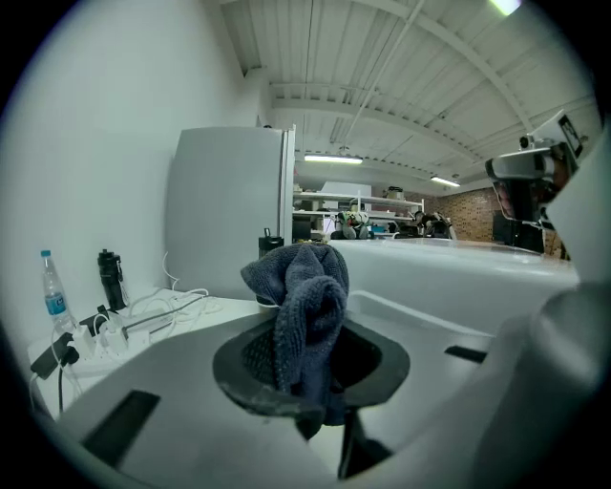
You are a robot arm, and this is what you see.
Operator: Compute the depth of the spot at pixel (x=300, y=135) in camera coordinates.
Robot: 253 centimeters
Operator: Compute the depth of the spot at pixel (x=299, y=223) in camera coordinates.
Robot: 296 centimeters
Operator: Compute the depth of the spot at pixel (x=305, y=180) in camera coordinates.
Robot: 382 centimeters
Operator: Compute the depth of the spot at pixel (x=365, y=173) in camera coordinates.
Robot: 349 centimeters
